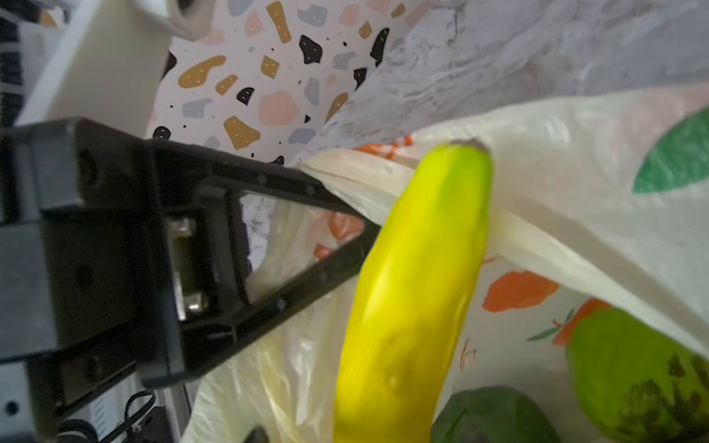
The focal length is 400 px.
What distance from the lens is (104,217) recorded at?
10.3 cm

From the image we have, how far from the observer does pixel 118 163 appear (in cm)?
10.3

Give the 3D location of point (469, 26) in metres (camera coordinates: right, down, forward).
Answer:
(0.147, -0.232, 0.502)

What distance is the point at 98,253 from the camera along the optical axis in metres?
0.10

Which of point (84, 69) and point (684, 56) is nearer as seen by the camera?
point (84, 69)

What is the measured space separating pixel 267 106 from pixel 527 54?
354 mm

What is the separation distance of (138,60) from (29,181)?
0.186 feet

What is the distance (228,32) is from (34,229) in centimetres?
49.9

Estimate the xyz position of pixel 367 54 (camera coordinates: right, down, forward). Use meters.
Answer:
(0.022, -0.247, 0.627)

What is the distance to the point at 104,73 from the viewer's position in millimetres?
119

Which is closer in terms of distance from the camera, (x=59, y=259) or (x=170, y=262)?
(x=59, y=259)

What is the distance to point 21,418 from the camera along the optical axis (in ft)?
0.28

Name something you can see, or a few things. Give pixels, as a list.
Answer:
- bumpy light green fruit (637, 378)
- yellow banana (409, 328)

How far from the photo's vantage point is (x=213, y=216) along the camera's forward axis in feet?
0.41

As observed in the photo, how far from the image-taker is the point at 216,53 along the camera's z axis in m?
0.53

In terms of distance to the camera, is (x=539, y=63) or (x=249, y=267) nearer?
(x=249, y=267)

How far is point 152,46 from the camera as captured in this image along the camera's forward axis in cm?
13.2

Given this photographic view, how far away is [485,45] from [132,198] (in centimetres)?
46.6
